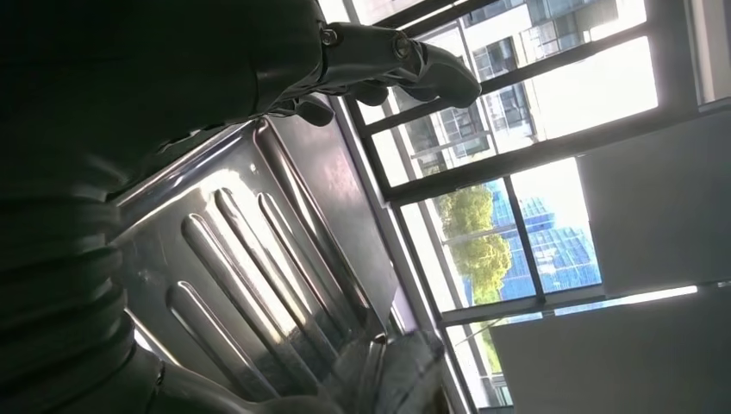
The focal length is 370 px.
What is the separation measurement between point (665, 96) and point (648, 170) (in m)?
0.388

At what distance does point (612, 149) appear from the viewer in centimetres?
203.5

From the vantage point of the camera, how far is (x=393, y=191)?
249.6 centimetres

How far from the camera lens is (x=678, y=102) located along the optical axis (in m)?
1.897

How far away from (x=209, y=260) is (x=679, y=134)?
245.8 centimetres

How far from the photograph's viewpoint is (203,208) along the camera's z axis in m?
0.267

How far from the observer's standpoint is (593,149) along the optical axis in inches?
81.48

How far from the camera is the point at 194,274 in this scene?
243 millimetres

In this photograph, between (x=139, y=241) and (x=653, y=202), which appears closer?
(x=139, y=241)

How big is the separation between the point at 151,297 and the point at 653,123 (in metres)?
2.452

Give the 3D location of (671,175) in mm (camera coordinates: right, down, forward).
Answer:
(1636, -153, 1969)

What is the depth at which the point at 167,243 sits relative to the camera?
23.0 centimetres

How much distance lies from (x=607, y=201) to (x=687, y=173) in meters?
0.393

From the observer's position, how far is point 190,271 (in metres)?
0.241

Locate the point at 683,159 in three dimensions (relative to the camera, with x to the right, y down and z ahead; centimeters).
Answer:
(167.3, -23.3, 194.2)
